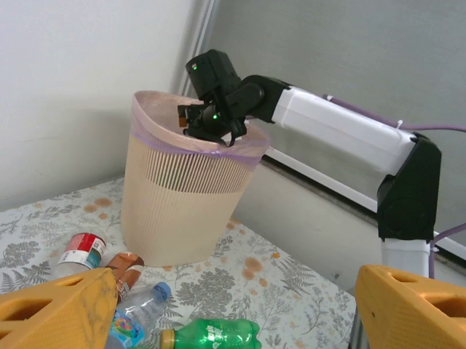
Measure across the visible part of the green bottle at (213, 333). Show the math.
Actual size ~ 15.5 cm
Edge pixels: (161, 333), (257, 333)
Apparent size = 257 - 161 = 96 px
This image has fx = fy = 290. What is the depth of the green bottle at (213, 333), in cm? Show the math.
Depth = focal length * actual size / apparent size = 290 * 15.5 / 96 = 46.8 cm
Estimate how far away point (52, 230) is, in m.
0.581
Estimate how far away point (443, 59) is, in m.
0.620
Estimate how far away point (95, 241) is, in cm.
50.5
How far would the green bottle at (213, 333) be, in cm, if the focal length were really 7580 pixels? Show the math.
Depth = focal length * actual size / apparent size = 7580 * 15.5 / 96 = 1223.9 cm
